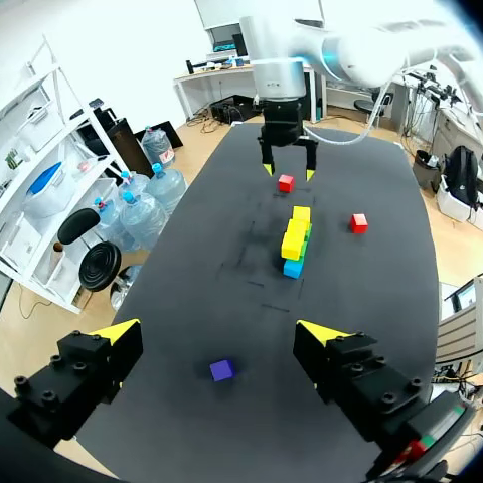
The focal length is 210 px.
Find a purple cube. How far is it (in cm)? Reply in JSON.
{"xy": [221, 369], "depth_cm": 29.1}
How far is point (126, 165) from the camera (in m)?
1.63
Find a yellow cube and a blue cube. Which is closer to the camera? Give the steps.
Yellow cube: at (291, 247), depth ≈ 31.4 cm
Blue cube: at (293, 267), depth ≈ 35.5 cm
Comparison: 31.4 < 35.5
Closer to the camera: yellow cube
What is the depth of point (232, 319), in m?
0.36
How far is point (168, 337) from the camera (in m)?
0.37
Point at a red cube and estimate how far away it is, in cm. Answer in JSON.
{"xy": [286, 181], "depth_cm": 47.5}
